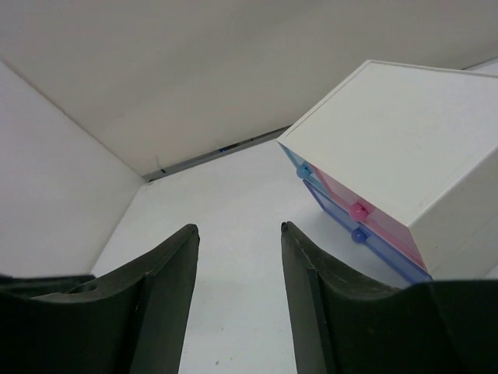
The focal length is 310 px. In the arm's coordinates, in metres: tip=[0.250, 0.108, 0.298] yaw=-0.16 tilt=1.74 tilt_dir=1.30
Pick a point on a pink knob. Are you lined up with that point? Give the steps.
Pink knob: at (359, 213)
Where the gripper would land if it went straight down: (336, 328)
Gap right in the image ≈ 0.039 m
Gap up in the image ≈ 0.122 m
Image right, in the arm's axes = (cos(yaw), sin(yaw)) = (cos(-0.16), sin(-0.16)) = (0.987, -0.159)
Image up, in the arm's axes = (-sin(yaw), cos(yaw)) = (0.159, 0.987)
Move = gap right * image right + gap up * image up = 0.039 * (0.987, -0.159) + 0.122 * (0.159, 0.987) = (0.058, 0.114) m
Target = tip + move = (0.250, 0.108) + (0.058, 0.114) = (0.308, 0.222) m
Length of the move = sqrt(0.058^2 + 0.114^2) = 0.128 m
Lined up (within 0.02 m)? 0.128 >= 0.02, so no
